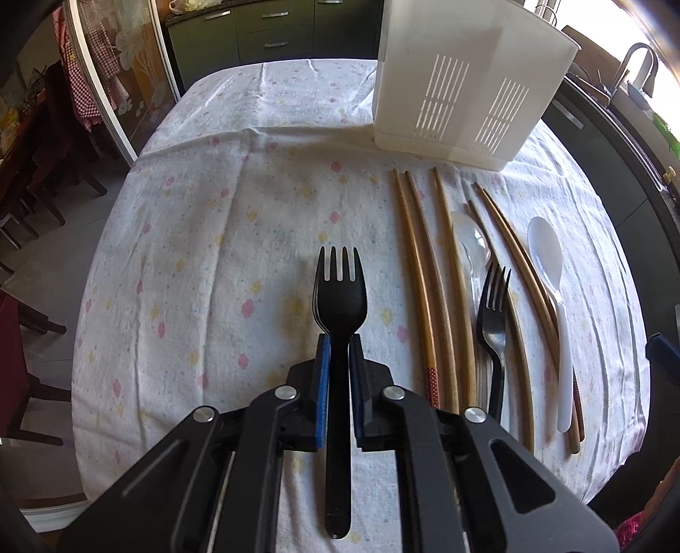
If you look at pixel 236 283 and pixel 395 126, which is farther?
pixel 395 126

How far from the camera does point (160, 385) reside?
0.385 feet

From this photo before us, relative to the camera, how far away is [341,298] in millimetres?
132

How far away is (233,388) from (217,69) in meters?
1.843

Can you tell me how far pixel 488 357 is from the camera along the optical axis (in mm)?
134

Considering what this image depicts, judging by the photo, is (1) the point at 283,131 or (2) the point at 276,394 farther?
(1) the point at 283,131

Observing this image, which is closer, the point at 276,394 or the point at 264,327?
the point at 276,394

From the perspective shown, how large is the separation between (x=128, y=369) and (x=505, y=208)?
0.305 m

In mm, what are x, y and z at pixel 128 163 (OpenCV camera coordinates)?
(-826, -456, 712)

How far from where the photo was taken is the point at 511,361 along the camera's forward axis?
0.133 metres

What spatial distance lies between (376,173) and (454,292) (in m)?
0.104

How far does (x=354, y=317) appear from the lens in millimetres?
126

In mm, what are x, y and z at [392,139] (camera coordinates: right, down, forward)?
(44, -113, 188)

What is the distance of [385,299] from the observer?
0.147 meters

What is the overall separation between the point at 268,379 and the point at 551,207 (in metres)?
0.290

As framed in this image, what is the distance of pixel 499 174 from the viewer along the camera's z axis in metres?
0.197

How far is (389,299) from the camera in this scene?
0.481 feet

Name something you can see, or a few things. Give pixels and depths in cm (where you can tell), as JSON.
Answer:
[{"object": "white spoon", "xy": [548, 272], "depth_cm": 15.6}, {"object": "white slotted utensil holder", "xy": [459, 84], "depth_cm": 13.0}, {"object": "clear spoon", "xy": [470, 239]}, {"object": "black plastic fork", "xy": [340, 294], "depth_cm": 13.3}, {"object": "white flowered cloth", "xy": [212, 255], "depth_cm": 15.2}, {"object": "sink tap", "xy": [623, 69]}]
